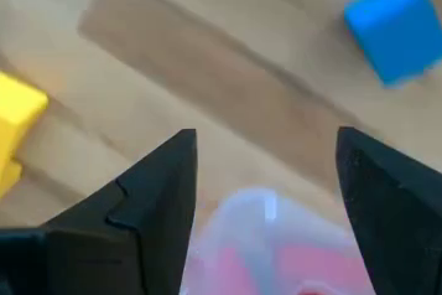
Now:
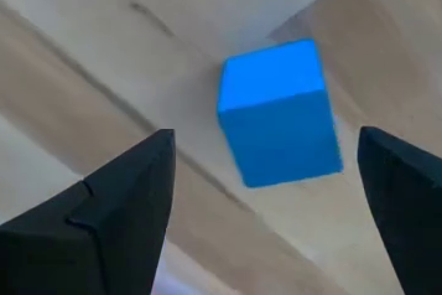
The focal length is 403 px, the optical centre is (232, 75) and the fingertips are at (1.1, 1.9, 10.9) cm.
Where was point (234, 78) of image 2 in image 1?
[358, 14]
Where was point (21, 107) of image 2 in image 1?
[201, 91]
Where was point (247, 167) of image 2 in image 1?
[383, 66]
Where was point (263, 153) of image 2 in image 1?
[393, 53]
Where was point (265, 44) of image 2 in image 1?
out of view
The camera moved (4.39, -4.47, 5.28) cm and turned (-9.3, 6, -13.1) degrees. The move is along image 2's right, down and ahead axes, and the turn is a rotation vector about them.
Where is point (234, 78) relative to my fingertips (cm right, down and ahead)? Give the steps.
Same point in image 1: (358, 14)
Lens distortion: small
Corrected for the turn = (358, 14) rotated by (9.3, -6, 13.1) degrees = (334, -26)
Shift in y = -26 - 78 = -104 px
Pixels from centre = -26 - 75 = -101 px
Depth = (focal length * move down - pixels from centre * move ahead) / shift = (403 * (-4.47) - (-101) * 5.28) / (-104) = (-1801.41 - (-533.28)) / (-104) = -1268.13 / (-104) = 12.2 cm
Right of the camera = (x - centre x) * depth / focal length = (234 - 232) * 12.2 / 403 = 0.1 cm
Down from the camera = (y - centre y) * depth / focal length = (78 - 75) * 12.2 / 403 = 0.1 cm
From the fingertips = (right, down, depth) - fingertips = (0.1, 0.1, 12.2) - (1.1, 1.9, 10.9) = (-1.0, -1.8, 1.3) cm
Is that point where the fingertips would close? no
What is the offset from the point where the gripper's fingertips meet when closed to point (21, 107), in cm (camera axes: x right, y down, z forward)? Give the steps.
Same point in image 1: (201, 91)
Lens distortion: small
Corrected for the turn = (201, 91) rotated by (9.3, -6, 13.1) degrees = (163, 13)
Shift in x = 163 - 21 = 142 px
Pixels from centre = 163 - 232 = -69 px
Depth = (focal length * move right - pixels from centre * move ahead) / shift = (403 * 4.39 - (-69) * 5.28) / 142 = (1769.17 - (-364.32)) / 142 = 2133.49 / 142 = 15.0 cm
Right of the camera = (x - centre x) * depth / focal length = (21 - 232) * 15.0 / 403 = -7.9 cm
Down from the camera = (y - centre y) * depth / focal length = (107 - 75) * 15.0 / 403 = 1.2 cm
From the fingertips = (right, down, depth) - fingertips = (-7.9, 1.2, 15.0) - (1.1, 1.9, 10.9) = (-9.0, -0.7, 4.1) cm
Is that point where the fingertips would close? no
